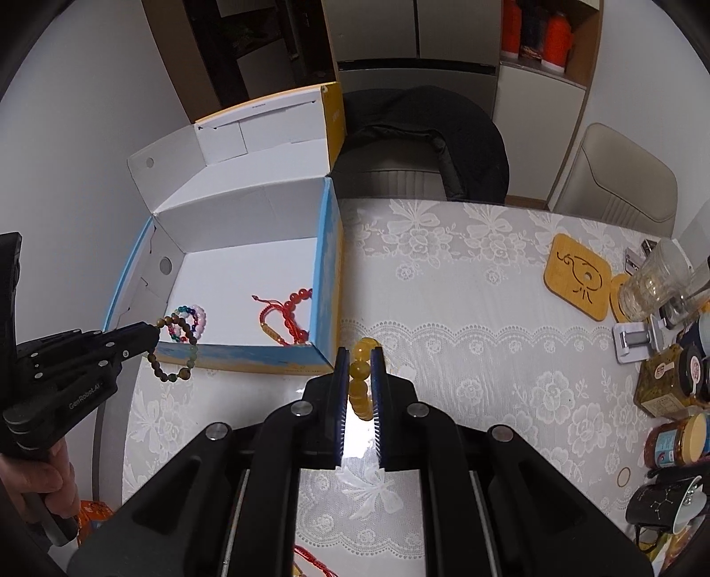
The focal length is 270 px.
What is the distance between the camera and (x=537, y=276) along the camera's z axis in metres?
0.362

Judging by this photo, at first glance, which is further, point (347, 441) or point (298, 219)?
point (298, 219)

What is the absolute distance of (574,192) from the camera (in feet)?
1.646

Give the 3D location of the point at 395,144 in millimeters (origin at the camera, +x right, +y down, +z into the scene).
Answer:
(66, -291, 495)

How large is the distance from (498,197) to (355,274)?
13.93 inches

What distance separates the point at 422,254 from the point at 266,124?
416 millimetres

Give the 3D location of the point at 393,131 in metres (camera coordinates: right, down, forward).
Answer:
(0.057, -0.285, 0.434)

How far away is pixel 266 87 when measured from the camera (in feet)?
7.118

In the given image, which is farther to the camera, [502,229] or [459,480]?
[502,229]

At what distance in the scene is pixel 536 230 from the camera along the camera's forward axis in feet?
1.334

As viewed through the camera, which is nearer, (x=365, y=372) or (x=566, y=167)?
(x=365, y=372)

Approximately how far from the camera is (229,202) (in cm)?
36.5

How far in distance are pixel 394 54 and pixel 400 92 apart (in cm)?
61.6

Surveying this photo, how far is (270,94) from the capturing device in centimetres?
227.2

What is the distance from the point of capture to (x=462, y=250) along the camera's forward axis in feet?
1.315

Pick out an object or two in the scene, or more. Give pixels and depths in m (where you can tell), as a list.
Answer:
- yellow bead bracelet (360, 382)
- dark chair (426, 147): 0.475 m
- red cord (311, 559)
- lace cloth (466, 311)
- black mug (666, 502)
- wooden coaster (577, 275): 0.346 m

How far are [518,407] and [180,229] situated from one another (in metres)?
0.593

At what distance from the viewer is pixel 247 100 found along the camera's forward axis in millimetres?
1902
